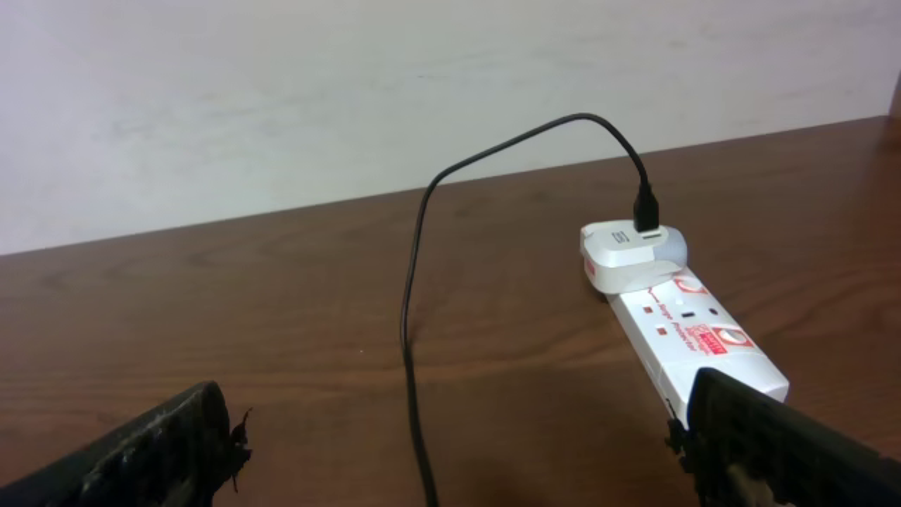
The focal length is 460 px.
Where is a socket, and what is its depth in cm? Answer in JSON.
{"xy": [686, 335], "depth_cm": 28.8}
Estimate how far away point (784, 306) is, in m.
0.330
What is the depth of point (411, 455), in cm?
27.5
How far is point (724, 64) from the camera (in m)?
0.547
